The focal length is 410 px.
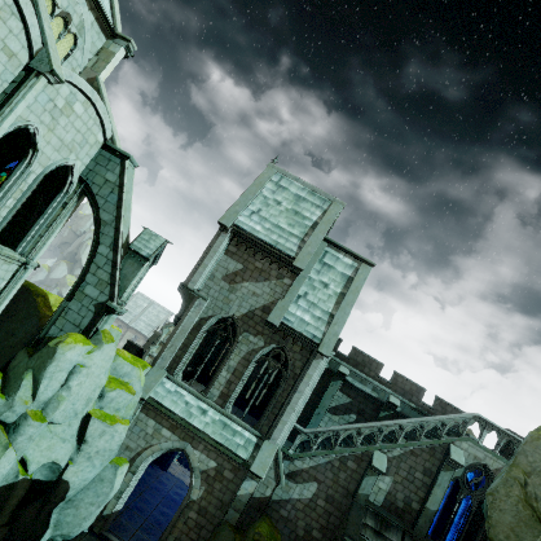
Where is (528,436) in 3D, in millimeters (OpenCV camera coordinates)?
(7595, 4855, 12439)

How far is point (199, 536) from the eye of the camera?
787 inches

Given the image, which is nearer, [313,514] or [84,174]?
[84,174]

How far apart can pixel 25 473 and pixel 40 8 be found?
53.7ft

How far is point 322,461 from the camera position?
71.6 ft

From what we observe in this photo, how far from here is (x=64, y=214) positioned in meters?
18.4

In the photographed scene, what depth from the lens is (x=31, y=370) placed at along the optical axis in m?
15.5

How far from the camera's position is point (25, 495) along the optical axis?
16.3 metres

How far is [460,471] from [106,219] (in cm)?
2126

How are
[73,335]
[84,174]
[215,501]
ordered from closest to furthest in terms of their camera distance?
1. [73,335]
2. [84,174]
3. [215,501]

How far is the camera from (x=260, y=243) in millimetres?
23093

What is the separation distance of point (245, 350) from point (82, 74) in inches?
635

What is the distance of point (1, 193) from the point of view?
15381mm

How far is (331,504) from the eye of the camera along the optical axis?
2143 cm

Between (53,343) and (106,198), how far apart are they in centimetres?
655

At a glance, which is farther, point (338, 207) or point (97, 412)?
point (338, 207)

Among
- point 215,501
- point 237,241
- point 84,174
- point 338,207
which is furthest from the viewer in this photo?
point 338,207

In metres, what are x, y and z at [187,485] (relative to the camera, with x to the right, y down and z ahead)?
(-6.04, 15.46, 30.78)

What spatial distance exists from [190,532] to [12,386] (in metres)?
10.9

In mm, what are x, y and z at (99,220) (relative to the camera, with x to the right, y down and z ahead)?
(-7594, -2252, 18257)

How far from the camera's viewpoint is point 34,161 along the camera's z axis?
15.7m

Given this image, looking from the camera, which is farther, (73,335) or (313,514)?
(313,514)

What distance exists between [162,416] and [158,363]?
8.63 feet
